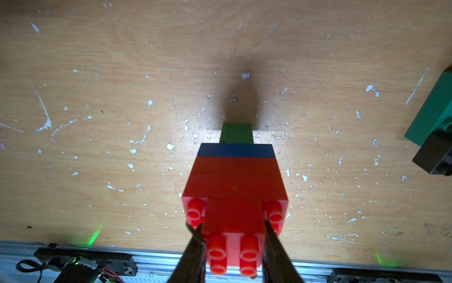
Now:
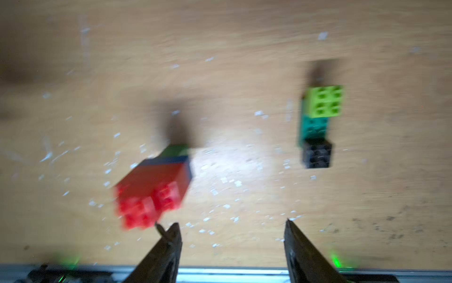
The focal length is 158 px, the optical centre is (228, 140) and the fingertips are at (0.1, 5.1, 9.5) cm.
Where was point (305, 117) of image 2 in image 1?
[449, 101]
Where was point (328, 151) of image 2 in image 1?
out of view
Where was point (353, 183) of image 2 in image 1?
[448, 188]
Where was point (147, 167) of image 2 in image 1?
[217, 160]
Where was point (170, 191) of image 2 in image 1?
[283, 214]
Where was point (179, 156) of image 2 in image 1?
[255, 145]
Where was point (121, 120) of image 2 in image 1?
[157, 81]
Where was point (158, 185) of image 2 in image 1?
[264, 205]
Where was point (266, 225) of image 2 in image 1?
[321, 223]
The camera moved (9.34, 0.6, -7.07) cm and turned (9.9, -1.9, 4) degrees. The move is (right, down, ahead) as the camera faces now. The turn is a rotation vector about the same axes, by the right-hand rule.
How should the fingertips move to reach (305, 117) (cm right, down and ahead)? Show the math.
In image 1: (449, 101)
Lens distortion: small
Without the rotation = (449, 101) rotated by (-9.9, 1.9, -4) degrees = (454, 112)
Disparity in x = 454 - 305 = 149 px
Pixels from centre = 454 - 228 = 226 px
Depth = (focal length * move right - pixels from centre * move ahead) / disparity = (158 * 9.34 - 226 * (-7.07)) / 149 = (1475.72 - (-1597.82)) / 149 = 3073.54 / 149 = 20.6 cm
Right of the camera ~ 10.0 cm
Down from the camera ~ -2.7 cm
From the fingertips = (right, down, depth) - fingertips = (10.0, -2.7, 20.6) - (0.1, 5.1, 9.5) = (9.9, -7.8, 11.1) cm
Is that point where the fingertips would close? no
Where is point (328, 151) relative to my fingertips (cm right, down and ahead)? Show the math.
In image 1: out of view, so can't triangulate
Depth ~ 19.6 cm
Right of the camera ~ 12.4 cm
Down from the camera ~ 1.2 cm
From the fingertips = (right, down, depth) - fingertips = (12.4, 1.2, 19.6) - (0.1, 5.1, 9.5) = (12.3, -3.9, 10.1) cm
Is that point where the fingertips would close? no
